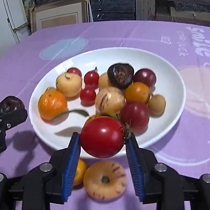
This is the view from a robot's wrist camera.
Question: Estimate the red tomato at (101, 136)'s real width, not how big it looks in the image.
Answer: 3.1 cm

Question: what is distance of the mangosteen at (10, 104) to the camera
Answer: 19.0 cm

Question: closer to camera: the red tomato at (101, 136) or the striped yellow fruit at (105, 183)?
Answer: the red tomato

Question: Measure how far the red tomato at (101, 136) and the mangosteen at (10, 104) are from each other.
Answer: 14.8 cm

